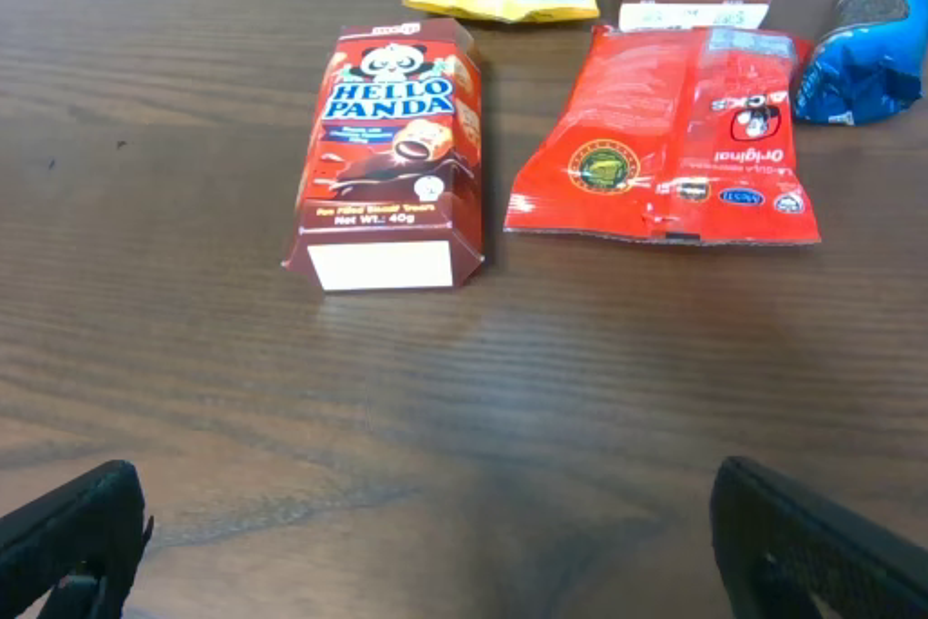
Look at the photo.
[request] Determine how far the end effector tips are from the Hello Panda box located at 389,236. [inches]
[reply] 5.1
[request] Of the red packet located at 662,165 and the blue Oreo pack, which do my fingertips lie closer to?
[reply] red packet
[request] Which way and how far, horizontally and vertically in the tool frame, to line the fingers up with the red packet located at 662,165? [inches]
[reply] right by 3.8 / up by 0.8
